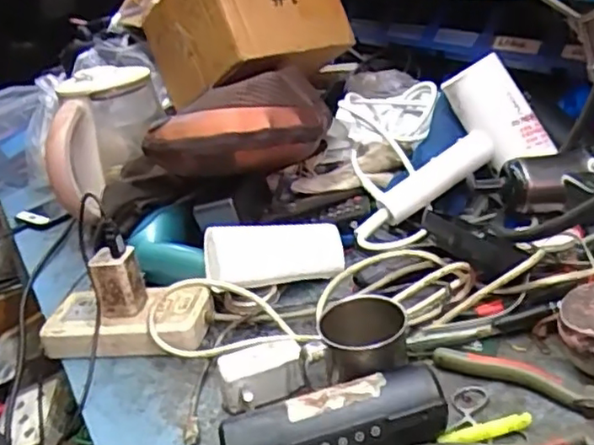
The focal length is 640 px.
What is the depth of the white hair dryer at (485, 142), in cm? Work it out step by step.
Endpoints: (354, 234), (538, 118)
Physical size ≈ 23.7 cm
Apparent size = √((538 − 354)² + (234 − 118)²) = 218 px
Depth = focal length × physical size ÷ apparent size = 640 × 23.7 ÷ 218 = 69.6 cm
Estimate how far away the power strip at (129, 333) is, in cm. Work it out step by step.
Endpoints: (42, 326), (210, 320)
Physical size ≈ 15.8 cm
Apparent size = √((210 − 42)² + (326 − 320)²) = 168 px
Depth = focal length × physical size ÷ apparent size = 640 × 15.8 ÷ 168 = 60.2 cm
